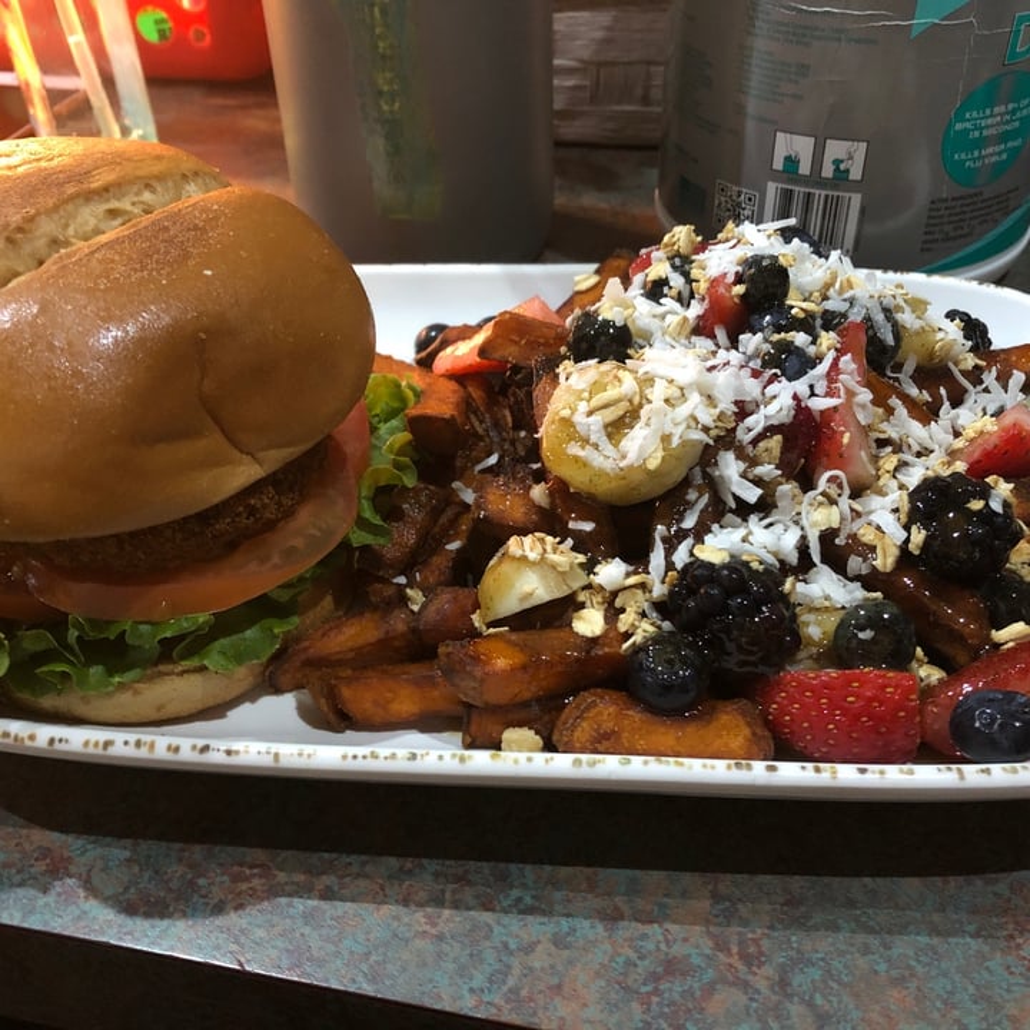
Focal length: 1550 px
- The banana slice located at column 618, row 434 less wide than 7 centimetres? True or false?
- True
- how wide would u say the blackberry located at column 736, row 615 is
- 2 centimetres
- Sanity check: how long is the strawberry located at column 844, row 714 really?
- 3 centimetres
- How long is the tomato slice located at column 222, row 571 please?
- 7 centimetres
